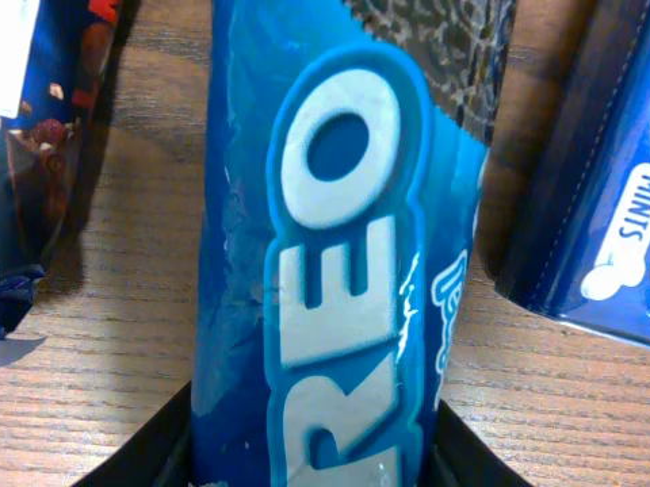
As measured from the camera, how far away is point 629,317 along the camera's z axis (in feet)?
0.24

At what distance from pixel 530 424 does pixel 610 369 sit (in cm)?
2.2

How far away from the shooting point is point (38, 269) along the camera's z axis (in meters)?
0.07

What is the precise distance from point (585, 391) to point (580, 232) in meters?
0.05

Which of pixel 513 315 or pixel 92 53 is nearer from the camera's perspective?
pixel 92 53

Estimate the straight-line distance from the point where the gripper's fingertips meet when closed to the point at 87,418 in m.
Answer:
0.05

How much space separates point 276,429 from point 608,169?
0.213 feet

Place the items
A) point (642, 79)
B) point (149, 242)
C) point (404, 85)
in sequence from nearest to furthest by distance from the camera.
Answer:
point (404, 85) → point (642, 79) → point (149, 242)

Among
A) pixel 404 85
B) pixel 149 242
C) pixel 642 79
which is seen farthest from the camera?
pixel 149 242

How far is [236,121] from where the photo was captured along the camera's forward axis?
51mm

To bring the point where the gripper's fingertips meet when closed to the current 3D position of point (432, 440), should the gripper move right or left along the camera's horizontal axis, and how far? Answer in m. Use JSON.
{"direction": "right", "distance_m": 0.022}

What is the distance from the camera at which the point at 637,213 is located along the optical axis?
0.07 meters

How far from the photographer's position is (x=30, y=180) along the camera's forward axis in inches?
2.66

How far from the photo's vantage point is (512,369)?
0.10m

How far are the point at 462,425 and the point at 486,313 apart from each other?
0.107 feet

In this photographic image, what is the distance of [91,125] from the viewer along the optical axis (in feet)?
0.28

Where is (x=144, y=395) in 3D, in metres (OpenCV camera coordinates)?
(-0.041, 0.035, 0.097)

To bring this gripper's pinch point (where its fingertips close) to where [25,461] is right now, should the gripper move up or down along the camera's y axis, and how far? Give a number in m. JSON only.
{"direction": "down", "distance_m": 0.017}

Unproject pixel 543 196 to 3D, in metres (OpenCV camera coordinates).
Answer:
(0.041, -0.009, 0.084)

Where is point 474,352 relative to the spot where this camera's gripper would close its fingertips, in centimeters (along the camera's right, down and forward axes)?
(3.9, -1.0, 0.5)

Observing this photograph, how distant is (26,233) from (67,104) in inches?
0.87

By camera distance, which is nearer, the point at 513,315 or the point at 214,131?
the point at 214,131

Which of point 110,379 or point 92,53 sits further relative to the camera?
point 110,379

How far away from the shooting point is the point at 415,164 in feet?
0.17

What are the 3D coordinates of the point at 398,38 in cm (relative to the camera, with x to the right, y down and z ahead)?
(0.8, -2.2, 4.8)

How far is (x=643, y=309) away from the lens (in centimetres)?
7.4
